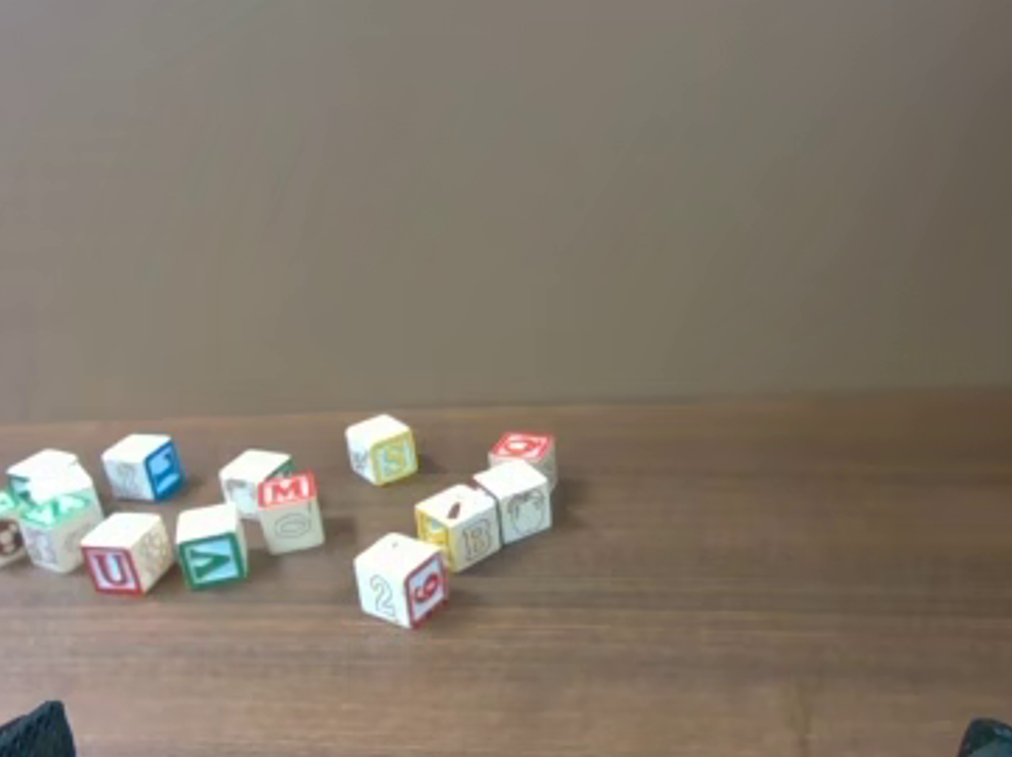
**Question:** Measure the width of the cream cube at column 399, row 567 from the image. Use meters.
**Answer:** 0.046 meters or so.

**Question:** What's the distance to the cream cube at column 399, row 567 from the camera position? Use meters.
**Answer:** It's 0.415 meters away.

